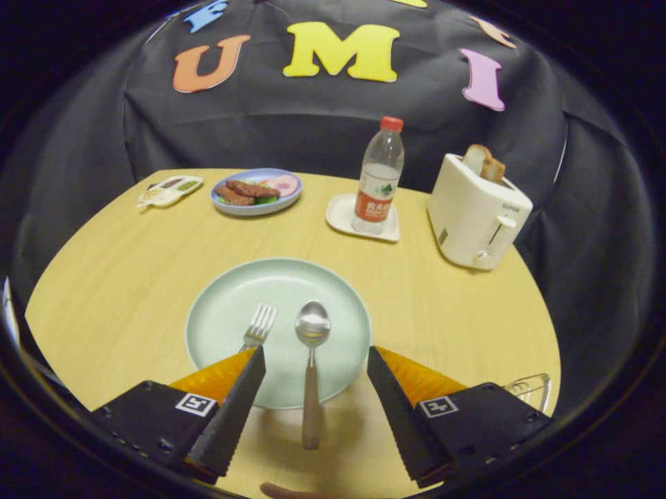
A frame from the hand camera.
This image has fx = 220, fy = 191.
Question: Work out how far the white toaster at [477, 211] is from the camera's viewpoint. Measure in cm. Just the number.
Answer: 28.2

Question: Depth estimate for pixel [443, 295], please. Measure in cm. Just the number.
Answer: 30.1

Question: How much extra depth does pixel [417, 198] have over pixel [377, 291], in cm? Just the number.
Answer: 23.2

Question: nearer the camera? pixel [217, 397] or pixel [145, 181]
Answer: pixel [217, 397]

